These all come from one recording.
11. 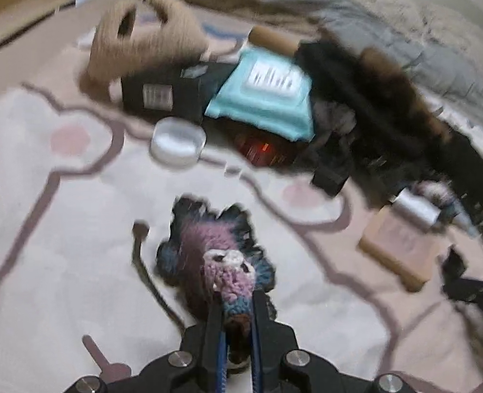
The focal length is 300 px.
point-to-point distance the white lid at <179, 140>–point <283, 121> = 4.0 in
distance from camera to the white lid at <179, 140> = 10.8 in
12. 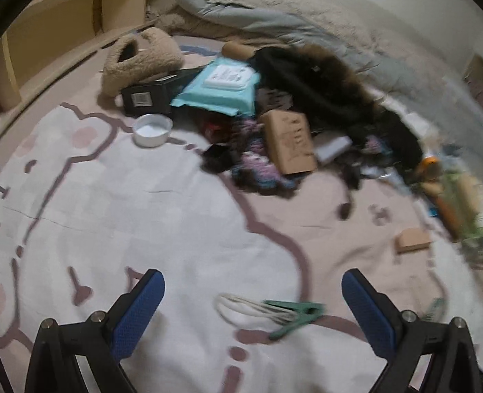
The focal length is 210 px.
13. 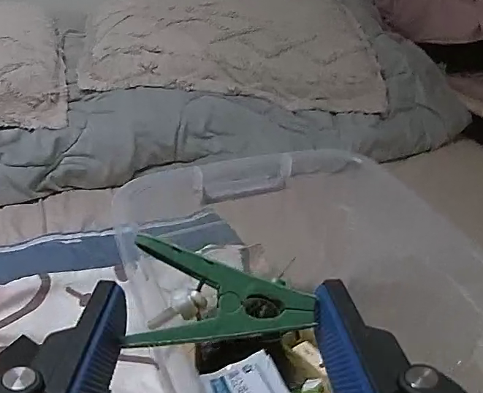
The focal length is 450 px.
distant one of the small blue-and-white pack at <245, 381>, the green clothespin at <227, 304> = The small blue-and-white pack
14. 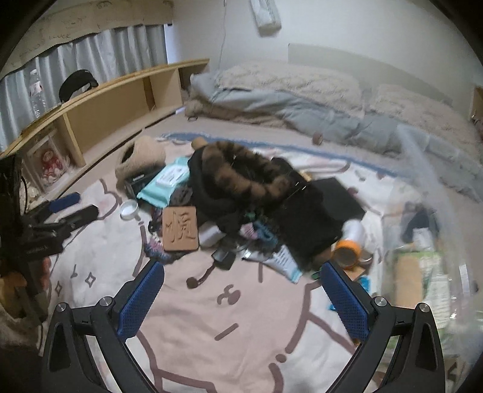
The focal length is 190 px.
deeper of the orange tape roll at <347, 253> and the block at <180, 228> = The block
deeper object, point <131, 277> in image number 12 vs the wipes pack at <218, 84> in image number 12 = The wipes pack at <218, 84> in image number 12
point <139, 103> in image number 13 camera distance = 30.8 in
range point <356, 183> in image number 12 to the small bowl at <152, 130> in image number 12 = 10.7 in
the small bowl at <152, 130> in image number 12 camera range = 10.0 in
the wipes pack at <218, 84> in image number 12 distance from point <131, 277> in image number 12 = 9.8 in
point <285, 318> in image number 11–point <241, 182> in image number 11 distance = 5.1 in
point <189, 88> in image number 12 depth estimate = 10.0 in
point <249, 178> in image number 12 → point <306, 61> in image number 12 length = 7.6 in
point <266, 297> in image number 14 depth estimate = 9.5 in
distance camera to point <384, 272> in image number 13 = 17.3 in
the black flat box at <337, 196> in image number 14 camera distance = 12.5 in
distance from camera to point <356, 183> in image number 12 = 9.5 in
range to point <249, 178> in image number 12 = 8.5 in
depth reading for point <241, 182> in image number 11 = 10.6 in
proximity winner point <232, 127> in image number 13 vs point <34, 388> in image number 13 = Point <34, 388> in image number 13
